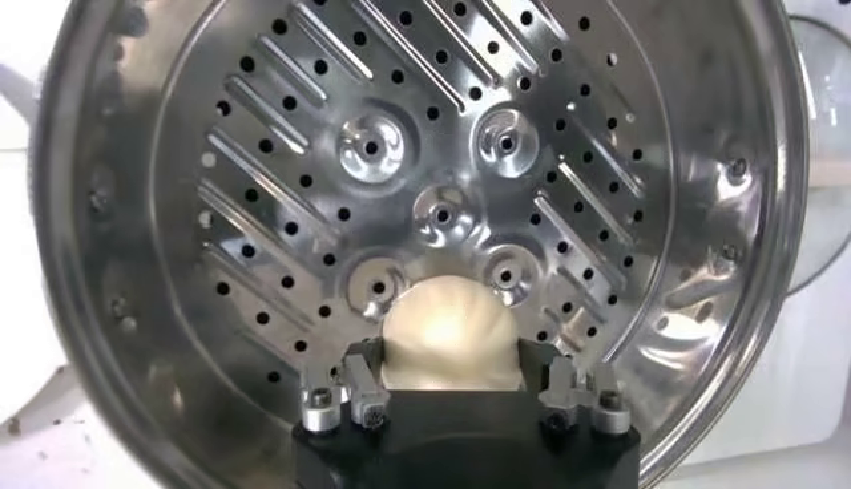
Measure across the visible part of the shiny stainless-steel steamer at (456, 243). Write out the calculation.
Actual span ≈ 29.3 cm
Opposite edges: (40, 243), (797, 243)
Apparent span = 797 − 40 = 757 px
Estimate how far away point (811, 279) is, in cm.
48.1
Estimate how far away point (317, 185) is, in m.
0.216
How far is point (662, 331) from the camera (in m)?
0.243
